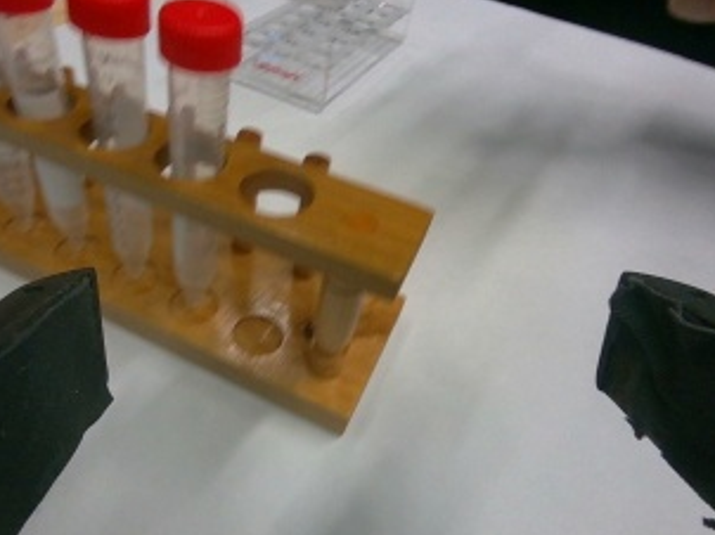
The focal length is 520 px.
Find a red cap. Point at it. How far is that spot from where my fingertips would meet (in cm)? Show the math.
Where the fingertips would meet: at (346, 305), depth ≈ 11.4 cm
Red cap: at (200, 20), depth ≈ 12.5 cm
Forward = object depth - fingertip depth = 12.5 - 11.4 = 1.1 cm
Right of the fingertips ≈ -3.5 cm
Down from the fingertips ≈ -6.9 cm
Straight-line distance = √(forward² + right² + down²) = √(1.1² + (-3.5)² + (-6.9)²) = 7.8 cm
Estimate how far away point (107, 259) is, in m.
0.222
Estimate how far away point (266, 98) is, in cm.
36.5
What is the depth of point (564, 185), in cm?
32.3
